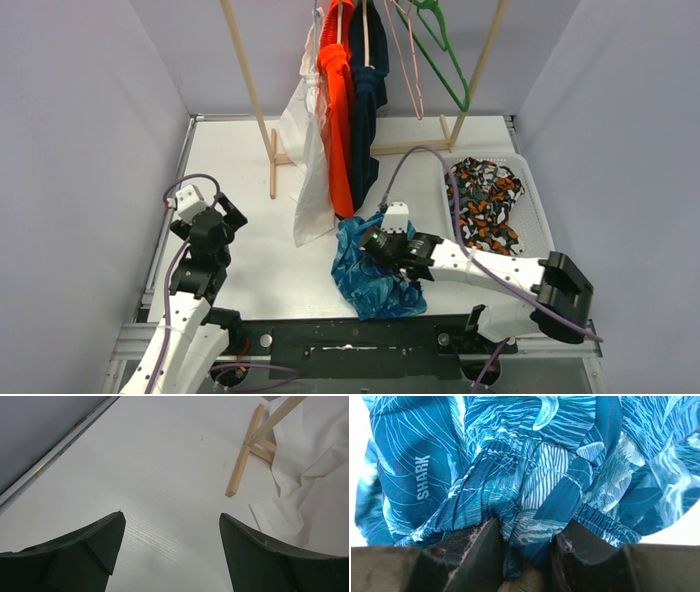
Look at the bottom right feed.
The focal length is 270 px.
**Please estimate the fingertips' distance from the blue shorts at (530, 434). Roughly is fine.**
The blue shorts at (530, 434) is 7 centimetres away.

